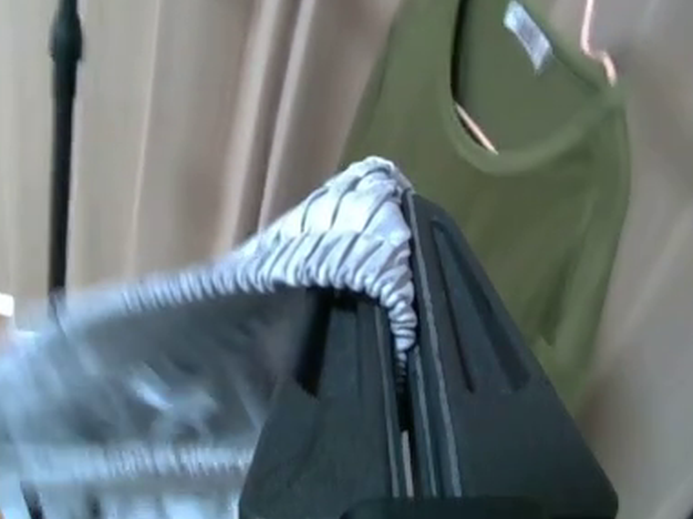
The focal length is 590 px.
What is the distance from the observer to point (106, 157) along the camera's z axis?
0.860 m

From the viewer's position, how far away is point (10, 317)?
3.975 ft

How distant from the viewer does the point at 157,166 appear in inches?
32.79

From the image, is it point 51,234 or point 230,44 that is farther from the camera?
point 51,234

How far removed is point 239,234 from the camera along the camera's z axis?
2.736ft

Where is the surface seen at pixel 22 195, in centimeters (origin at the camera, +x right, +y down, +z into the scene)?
(-55.5, -11.0, 100.8)

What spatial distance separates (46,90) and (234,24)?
374 millimetres

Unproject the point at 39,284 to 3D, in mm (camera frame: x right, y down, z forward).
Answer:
(-576, 48, 1107)

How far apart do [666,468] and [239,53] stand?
2.191 ft

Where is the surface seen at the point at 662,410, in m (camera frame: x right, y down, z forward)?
(0.333, 0.159, 0.621)

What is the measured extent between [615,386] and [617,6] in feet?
1.269

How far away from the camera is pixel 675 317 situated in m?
0.574

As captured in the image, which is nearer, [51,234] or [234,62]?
[234,62]

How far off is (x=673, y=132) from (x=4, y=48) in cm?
88.6

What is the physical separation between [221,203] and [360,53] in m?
0.304

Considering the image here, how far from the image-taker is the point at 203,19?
0.682 metres

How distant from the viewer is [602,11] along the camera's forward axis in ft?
1.610

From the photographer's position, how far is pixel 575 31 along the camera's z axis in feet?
1.664

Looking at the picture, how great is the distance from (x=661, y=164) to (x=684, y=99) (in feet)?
0.197

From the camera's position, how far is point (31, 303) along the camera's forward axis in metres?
1.145
